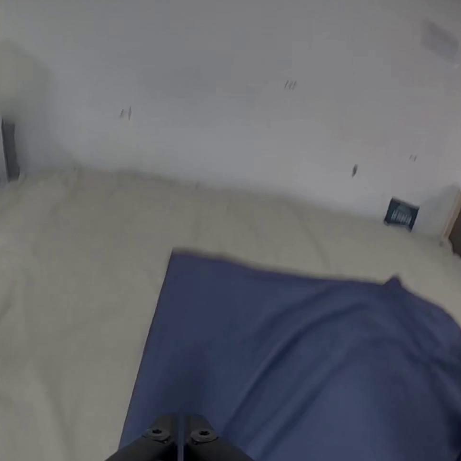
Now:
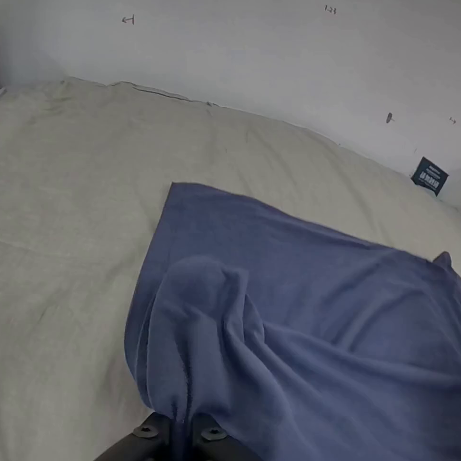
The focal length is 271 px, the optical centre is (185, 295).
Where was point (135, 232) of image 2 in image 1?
[145, 291]
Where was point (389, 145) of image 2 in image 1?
[359, 194]
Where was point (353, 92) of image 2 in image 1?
[319, 153]
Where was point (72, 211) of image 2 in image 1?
[99, 279]
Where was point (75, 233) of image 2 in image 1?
[103, 293]
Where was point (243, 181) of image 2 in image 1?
[223, 250]
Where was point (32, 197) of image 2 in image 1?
[68, 268]
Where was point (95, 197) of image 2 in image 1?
[114, 269]
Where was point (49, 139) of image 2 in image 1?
[73, 223]
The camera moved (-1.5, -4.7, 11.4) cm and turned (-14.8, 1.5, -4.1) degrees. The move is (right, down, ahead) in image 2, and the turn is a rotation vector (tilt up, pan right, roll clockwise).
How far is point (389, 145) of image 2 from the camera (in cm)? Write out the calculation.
Same point in image 1: (359, 194)
Lens distortion: too large to triangulate
Estimated depth ≈ 74.7 cm
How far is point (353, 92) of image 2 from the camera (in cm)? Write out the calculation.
Same point in image 1: (319, 153)
Lens distortion: too large to triangulate
Estimated depth ≈ 65.1 cm
